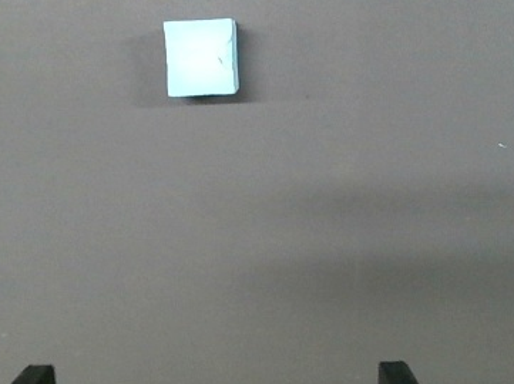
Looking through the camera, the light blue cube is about 46.0cm away.
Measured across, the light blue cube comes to 5.9cm.
